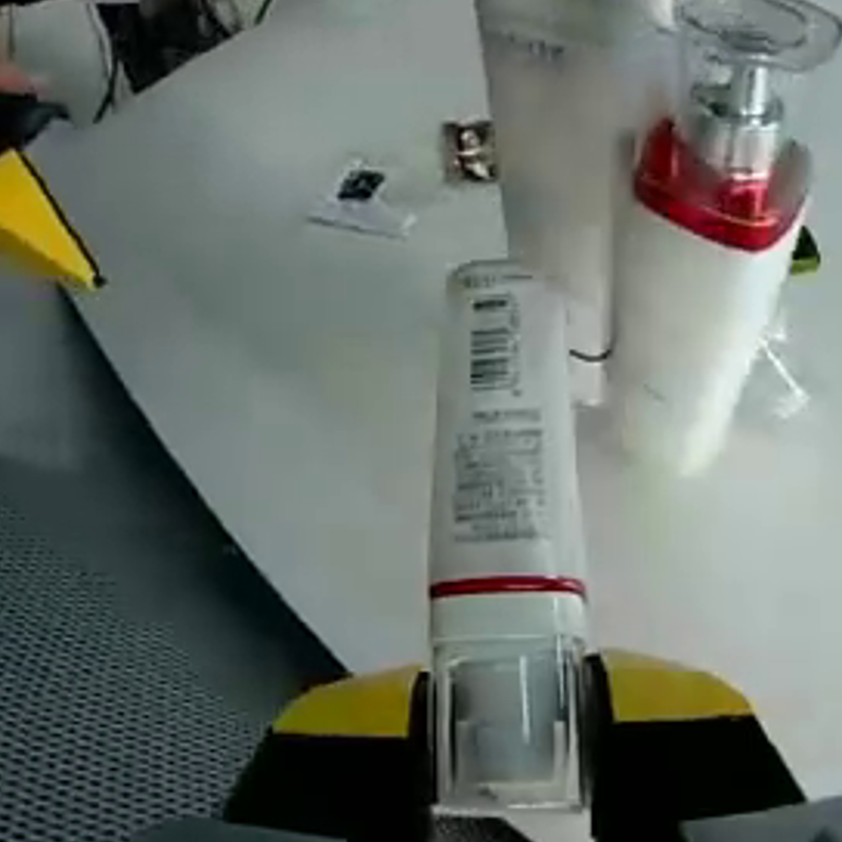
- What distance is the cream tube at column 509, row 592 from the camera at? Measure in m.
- 0.108 metres
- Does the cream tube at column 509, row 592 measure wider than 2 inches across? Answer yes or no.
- No
